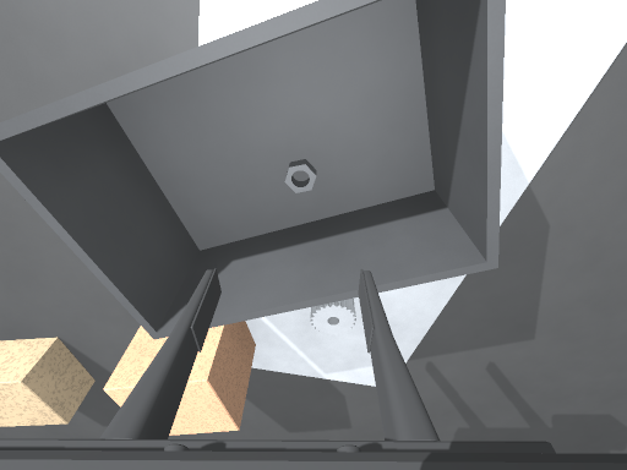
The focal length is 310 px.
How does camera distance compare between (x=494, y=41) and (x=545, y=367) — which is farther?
(x=545, y=367)

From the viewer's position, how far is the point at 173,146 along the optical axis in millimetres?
209

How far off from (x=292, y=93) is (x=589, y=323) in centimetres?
35.7

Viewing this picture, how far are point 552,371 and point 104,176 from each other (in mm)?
470

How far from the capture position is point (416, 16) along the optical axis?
168 millimetres

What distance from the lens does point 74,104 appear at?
116 millimetres

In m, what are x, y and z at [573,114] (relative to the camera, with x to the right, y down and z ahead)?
(0.166, -0.077, 0.198)

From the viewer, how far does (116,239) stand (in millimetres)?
177

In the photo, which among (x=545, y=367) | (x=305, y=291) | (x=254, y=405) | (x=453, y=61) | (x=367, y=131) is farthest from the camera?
(x=254, y=405)

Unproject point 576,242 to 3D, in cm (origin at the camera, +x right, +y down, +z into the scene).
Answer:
(21.6, 0.7, 25.5)

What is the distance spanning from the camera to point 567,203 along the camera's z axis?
23.5 cm

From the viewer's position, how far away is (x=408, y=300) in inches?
11.50

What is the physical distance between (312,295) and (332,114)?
11.3 centimetres

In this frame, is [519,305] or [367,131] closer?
[367,131]

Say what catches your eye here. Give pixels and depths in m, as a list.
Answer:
- bin [236,137]: 0.206 m
- box [207,382]: 0.220 m
- gear [333,322]: 0.281 m
- nut [300,184]: 0.218 m

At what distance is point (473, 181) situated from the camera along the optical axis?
0.483 feet

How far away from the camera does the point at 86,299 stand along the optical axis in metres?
0.30

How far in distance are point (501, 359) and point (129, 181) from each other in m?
0.39
